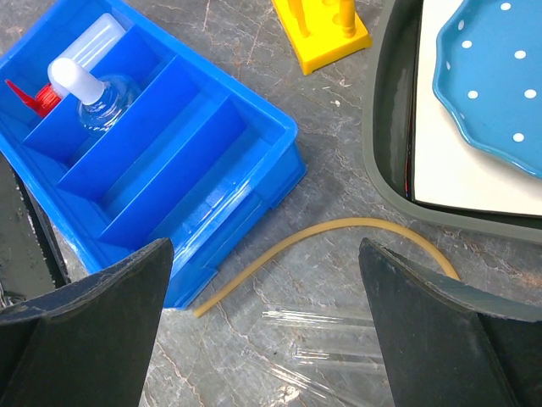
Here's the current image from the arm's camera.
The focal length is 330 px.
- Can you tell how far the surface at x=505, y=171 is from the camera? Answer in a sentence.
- The surface at x=505, y=171 is at a depth of 25.3 centimeters.
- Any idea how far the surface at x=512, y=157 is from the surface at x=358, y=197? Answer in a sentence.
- The surface at x=512, y=157 and the surface at x=358, y=197 sit about 12.2 centimeters from each other.
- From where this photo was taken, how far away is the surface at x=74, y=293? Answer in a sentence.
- From the lens, the surface at x=74, y=293 is about 8.8 centimeters away.
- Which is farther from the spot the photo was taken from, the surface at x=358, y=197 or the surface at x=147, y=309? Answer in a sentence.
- Ranking the surface at x=358, y=197 and the surface at x=147, y=309 by depth, the farther comes out as the surface at x=358, y=197.
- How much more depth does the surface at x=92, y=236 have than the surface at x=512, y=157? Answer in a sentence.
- Measured from the camera, the surface at x=92, y=236 sits behind the surface at x=512, y=157 by 6.4 centimeters.
